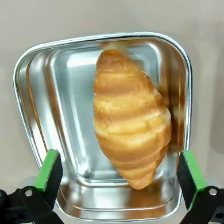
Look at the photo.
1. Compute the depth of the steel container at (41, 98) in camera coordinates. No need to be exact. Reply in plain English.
About 18 cm.
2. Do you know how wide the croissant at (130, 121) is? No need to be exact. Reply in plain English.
roughly 7 cm
